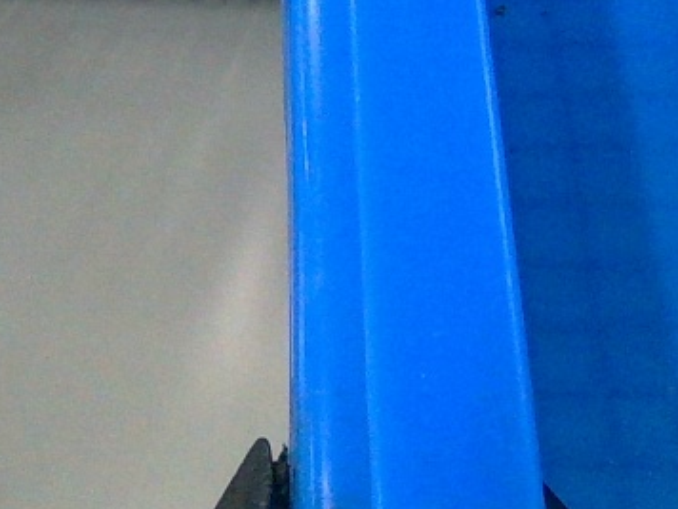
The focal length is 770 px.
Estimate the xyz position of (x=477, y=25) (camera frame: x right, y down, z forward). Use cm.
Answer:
(1.5, -2.5, 8.6)

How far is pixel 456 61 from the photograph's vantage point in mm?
84

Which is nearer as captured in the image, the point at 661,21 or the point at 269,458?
the point at 269,458

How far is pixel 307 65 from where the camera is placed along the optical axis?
97 millimetres

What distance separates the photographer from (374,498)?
0.07 m

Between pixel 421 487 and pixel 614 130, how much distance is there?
228 millimetres

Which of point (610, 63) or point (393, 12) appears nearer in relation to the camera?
point (393, 12)

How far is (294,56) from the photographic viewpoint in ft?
0.33

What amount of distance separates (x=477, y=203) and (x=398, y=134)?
11 millimetres

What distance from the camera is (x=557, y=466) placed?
0.747 feet

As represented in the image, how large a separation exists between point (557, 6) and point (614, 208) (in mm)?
82

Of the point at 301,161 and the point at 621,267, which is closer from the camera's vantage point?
the point at 301,161

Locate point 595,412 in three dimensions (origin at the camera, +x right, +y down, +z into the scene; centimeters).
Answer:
(7.8, 4.8, 23.4)

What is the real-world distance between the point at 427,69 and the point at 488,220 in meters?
0.02

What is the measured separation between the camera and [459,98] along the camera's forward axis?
0.08 meters

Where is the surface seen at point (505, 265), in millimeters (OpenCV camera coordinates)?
(16, 1, 75)

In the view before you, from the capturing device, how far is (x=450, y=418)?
0.07 metres

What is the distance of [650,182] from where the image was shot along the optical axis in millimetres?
263

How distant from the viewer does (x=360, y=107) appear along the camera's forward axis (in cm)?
8.2

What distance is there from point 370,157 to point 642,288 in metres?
0.20

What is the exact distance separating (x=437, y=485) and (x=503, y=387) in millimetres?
11
